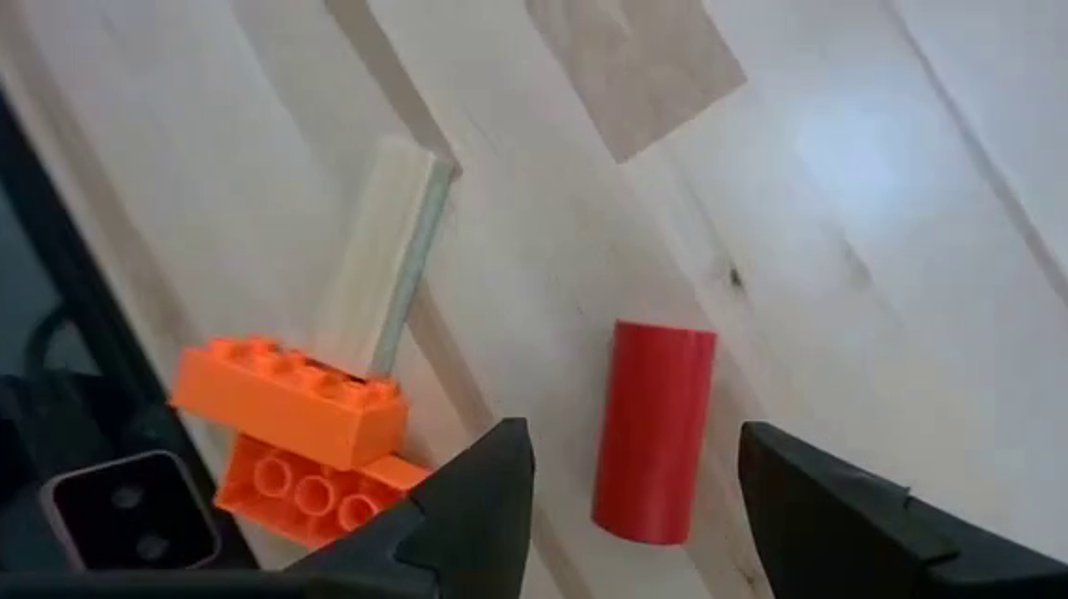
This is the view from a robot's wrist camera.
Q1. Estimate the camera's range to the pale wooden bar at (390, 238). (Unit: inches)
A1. 7.8

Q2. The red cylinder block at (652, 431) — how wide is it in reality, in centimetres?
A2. 2.7

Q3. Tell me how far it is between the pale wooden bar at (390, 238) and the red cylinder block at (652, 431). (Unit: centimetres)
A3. 10.5

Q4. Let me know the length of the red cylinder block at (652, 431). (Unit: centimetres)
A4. 5.9

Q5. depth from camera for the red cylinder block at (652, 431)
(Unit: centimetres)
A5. 16.4

